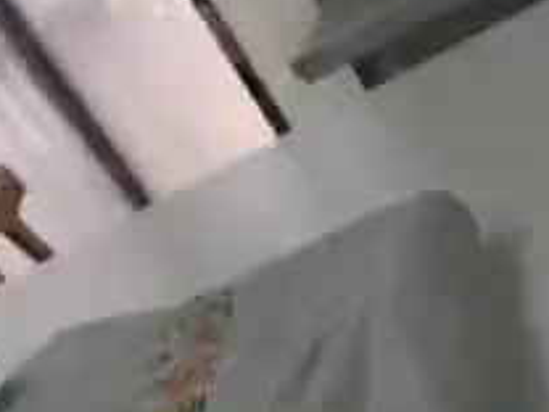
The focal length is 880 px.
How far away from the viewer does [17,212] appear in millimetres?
1783

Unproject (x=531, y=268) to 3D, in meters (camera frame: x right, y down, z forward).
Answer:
(0.094, 0.022, 0.309)

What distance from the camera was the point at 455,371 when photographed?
0.881ft

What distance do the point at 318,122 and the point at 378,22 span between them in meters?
0.539

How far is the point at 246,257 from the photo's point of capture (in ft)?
1.612

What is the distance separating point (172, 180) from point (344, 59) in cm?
96.7

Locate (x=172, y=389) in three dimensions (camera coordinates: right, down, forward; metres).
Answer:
(-0.044, 0.081, 0.389)

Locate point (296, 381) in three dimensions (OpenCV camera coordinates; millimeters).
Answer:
(9, 66, 326)

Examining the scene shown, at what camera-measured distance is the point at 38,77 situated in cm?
201.7

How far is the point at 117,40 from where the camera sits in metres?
1.940

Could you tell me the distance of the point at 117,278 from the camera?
0.600m

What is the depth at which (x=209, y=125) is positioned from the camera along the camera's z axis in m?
1.977

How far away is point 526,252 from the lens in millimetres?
320

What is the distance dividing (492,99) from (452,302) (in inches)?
8.20

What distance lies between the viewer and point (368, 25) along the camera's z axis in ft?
3.734
